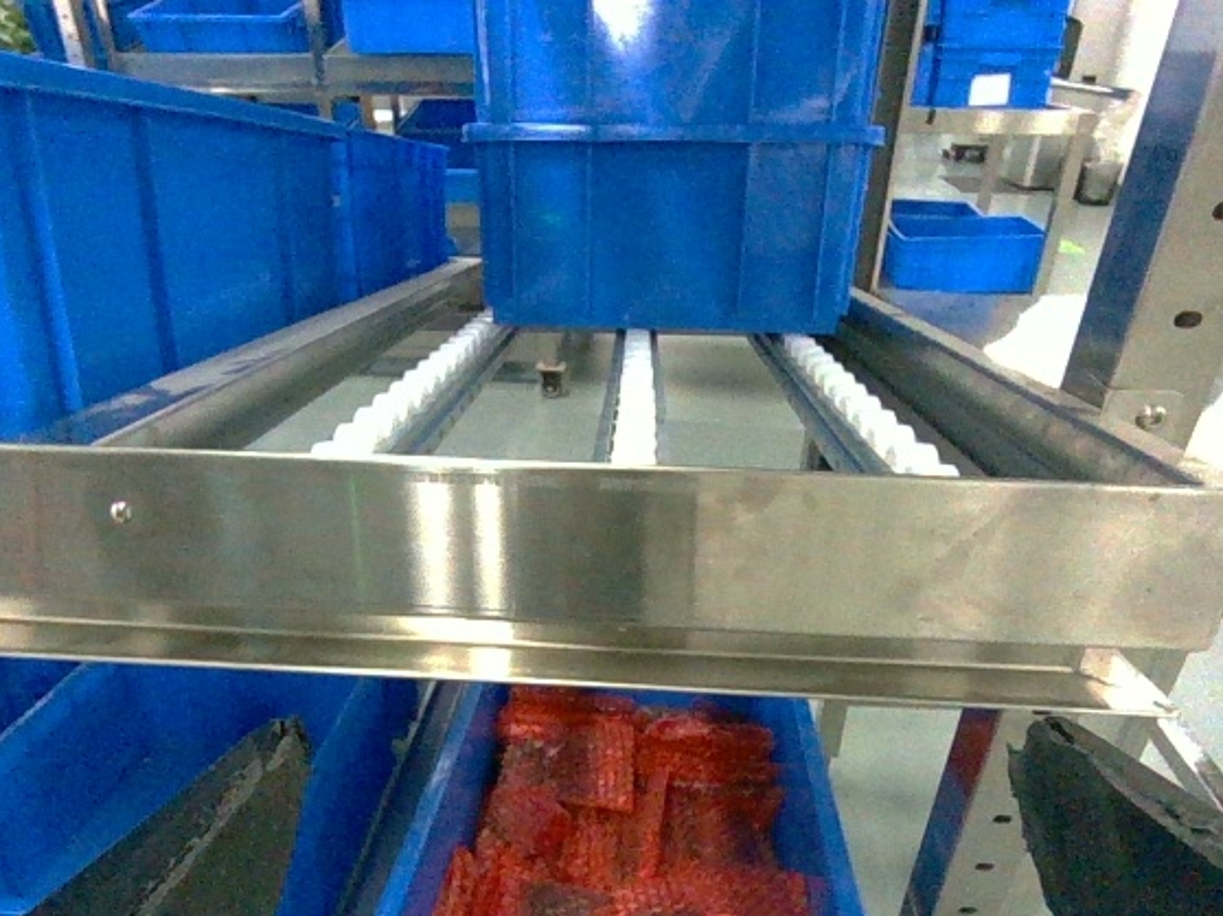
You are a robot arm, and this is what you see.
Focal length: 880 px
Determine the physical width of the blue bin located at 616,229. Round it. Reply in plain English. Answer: Somewhere near 17 cm.
